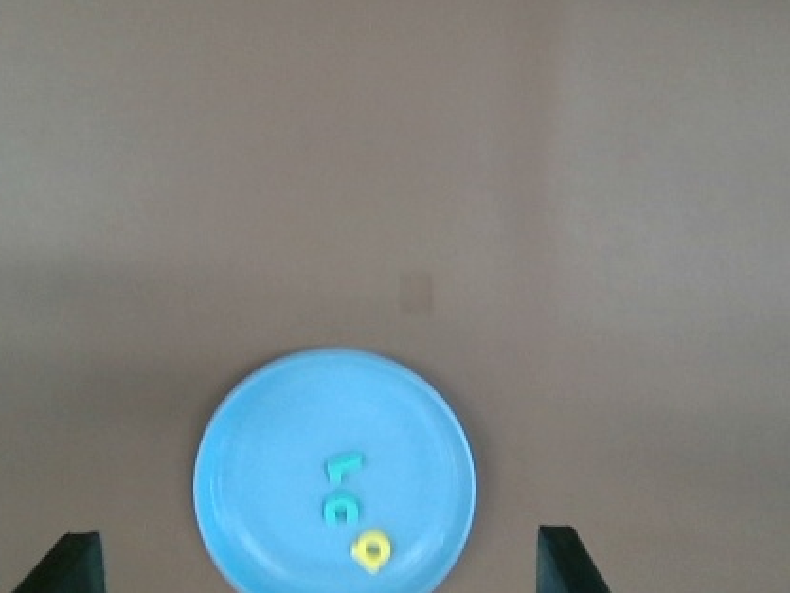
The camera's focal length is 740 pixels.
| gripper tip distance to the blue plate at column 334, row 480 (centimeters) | 37.8 |
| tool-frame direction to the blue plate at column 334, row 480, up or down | down |
